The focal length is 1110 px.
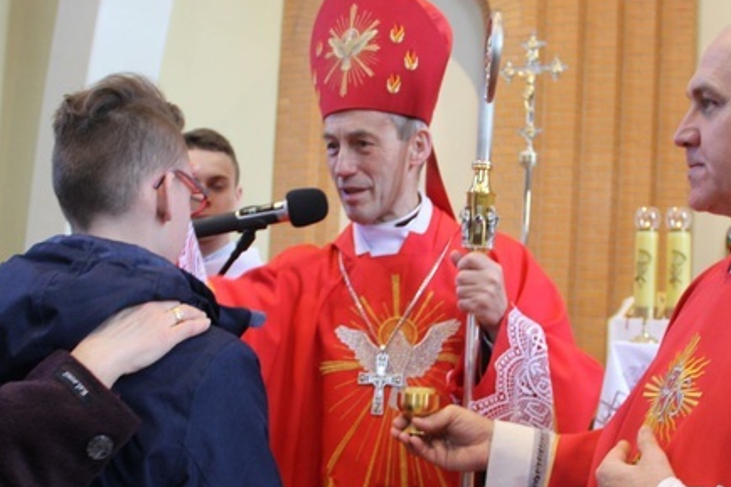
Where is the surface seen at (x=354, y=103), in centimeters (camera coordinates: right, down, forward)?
(-3, -34, 270)

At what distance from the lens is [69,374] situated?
1.48m

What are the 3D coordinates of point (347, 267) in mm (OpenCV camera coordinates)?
(-42, 57, 2681)

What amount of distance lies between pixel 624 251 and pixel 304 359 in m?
5.75

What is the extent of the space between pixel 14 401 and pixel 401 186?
135 centimetres

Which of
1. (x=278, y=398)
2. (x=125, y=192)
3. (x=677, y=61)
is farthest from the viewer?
(x=677, y=61)

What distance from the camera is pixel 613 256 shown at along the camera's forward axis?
797 cm

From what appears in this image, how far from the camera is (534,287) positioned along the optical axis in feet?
8.53

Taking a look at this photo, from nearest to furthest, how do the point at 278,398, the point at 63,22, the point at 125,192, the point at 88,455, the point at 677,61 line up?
1. the point at 88,455
2. the point at 125,192
3. the point at 278,398
4. the point at 63,22
5. the point at 677,61

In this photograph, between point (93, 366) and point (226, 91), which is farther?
point (226, 91)

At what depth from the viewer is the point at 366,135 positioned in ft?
8.64

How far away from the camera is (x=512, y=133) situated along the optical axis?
27.0ft

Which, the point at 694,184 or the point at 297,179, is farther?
the point at 297,179

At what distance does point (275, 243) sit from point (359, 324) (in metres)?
6.34

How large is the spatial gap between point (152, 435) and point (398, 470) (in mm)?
983

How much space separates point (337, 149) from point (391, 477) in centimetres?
79

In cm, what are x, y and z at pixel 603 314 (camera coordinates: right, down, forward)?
(170, 50, 783)

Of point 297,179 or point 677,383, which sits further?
point 297,179

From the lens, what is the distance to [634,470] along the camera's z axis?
164 cm

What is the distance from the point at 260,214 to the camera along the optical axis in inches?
93.7

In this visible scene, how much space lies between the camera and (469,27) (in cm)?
889

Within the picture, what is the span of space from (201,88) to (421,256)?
6.67 m

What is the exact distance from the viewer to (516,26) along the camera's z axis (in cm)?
824
